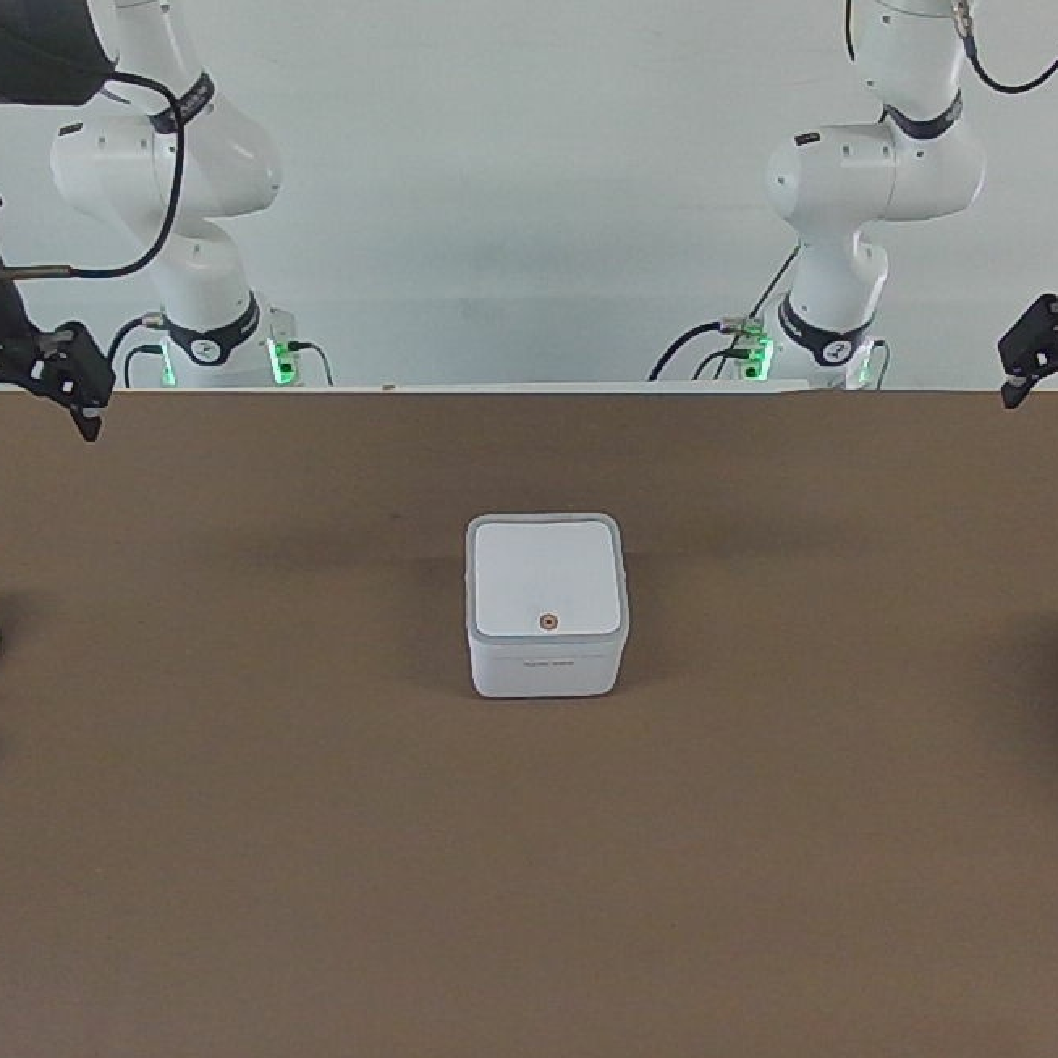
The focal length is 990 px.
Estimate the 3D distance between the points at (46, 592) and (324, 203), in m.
0.95
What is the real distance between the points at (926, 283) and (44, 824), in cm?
176.8
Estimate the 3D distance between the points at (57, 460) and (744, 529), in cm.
80.6
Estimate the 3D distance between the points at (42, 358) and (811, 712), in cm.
74.7
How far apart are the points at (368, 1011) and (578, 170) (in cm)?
138.3
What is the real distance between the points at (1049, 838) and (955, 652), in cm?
20.5
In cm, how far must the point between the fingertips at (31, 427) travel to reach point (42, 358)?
10.4
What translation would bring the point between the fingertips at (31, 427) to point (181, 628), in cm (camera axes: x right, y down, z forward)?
1.4, 16.4, 28.9
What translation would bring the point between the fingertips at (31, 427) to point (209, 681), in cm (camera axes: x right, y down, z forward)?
5.4, 21.6, 25.3
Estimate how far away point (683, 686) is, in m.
1.01
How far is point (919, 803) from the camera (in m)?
0.94
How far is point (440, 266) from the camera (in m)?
1.84
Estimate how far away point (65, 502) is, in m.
1.13
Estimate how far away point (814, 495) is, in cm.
115.8
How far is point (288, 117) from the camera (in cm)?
159.5
